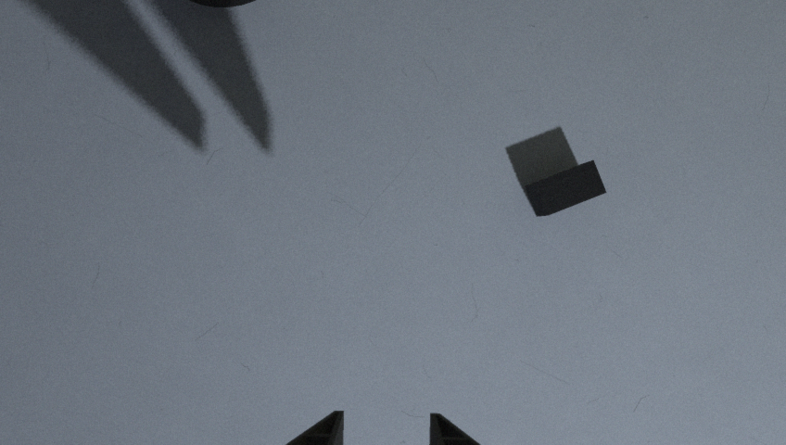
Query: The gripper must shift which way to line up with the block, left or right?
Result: right
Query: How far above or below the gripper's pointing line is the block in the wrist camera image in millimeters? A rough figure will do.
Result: up 87
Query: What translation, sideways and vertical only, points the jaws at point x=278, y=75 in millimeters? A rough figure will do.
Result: left 62, up 151
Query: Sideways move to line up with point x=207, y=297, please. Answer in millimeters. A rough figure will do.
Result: left 101
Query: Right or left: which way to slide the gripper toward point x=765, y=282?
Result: right
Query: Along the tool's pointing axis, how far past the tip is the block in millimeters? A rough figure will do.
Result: 98
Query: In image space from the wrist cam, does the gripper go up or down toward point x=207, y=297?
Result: up
